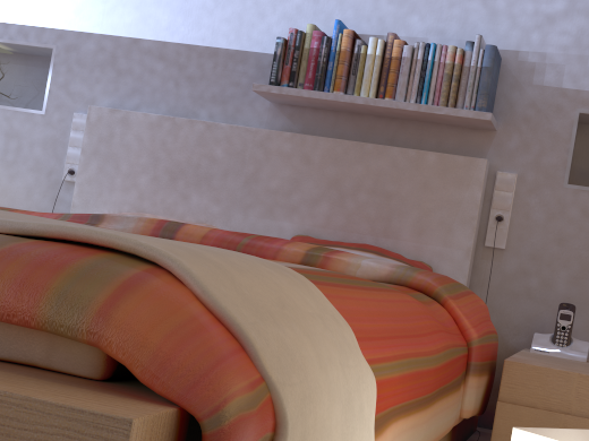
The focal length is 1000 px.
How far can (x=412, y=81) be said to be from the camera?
370cm

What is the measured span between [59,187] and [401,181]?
149 centimetres

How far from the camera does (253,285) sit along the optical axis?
1.18 meters

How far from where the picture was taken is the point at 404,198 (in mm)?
3761

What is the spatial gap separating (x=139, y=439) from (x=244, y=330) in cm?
20

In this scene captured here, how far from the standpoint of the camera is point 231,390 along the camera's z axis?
929mm

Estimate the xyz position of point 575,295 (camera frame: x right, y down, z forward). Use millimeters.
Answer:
(1039, 278, 3646)

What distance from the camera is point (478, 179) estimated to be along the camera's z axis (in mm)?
3687

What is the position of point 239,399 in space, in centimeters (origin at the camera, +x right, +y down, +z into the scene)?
(-5, 17, 93)

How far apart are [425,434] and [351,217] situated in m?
1.89

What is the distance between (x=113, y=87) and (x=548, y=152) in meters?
1.81

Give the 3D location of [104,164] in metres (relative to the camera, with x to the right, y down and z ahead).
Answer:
(-0.76, -0.23, 4.13)

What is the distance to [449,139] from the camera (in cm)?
383

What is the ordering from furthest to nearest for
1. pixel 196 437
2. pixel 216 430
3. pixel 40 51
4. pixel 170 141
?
pixel 40 51 → pixel 170 141 → pixel 196 437 → pixel 216 430

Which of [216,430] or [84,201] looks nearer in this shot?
[216,430]

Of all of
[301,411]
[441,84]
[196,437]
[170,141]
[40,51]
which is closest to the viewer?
[196,437]

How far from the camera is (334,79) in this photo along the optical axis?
12.4 feet

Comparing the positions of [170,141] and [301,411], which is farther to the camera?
[170,141]

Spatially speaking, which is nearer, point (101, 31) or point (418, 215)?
point (418, 215)

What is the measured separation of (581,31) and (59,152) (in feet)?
7.17

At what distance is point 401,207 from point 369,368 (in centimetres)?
234

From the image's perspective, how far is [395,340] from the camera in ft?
5.76

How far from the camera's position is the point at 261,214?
3.92 meters
